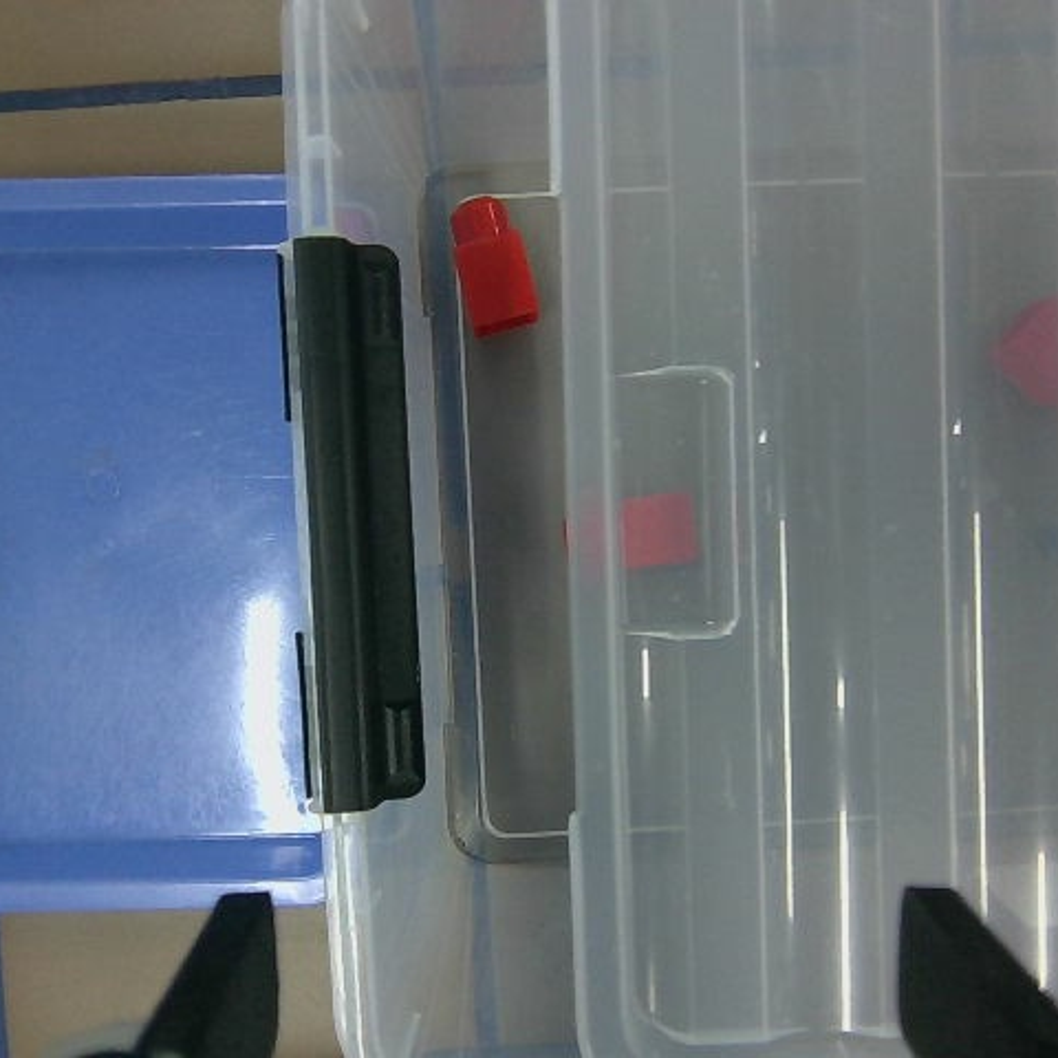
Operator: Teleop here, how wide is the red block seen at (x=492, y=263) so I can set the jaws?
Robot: about 3.1 cm
